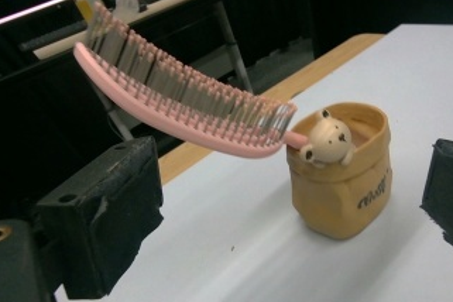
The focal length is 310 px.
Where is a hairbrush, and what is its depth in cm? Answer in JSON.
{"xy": [195, 107], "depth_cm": 15.1}
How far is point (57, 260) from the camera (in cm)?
6.5
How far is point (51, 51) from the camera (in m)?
1.012
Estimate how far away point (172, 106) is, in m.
0.144
